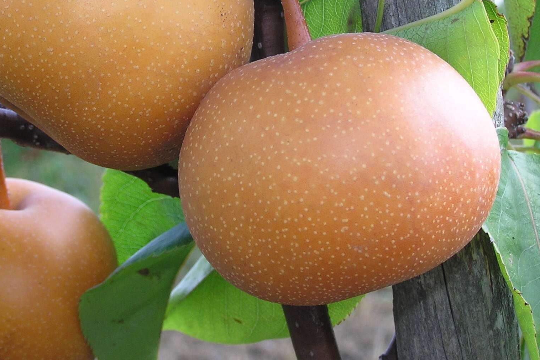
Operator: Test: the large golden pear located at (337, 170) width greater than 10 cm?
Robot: Nope.
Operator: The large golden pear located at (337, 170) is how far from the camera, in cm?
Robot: 24.4 cm.
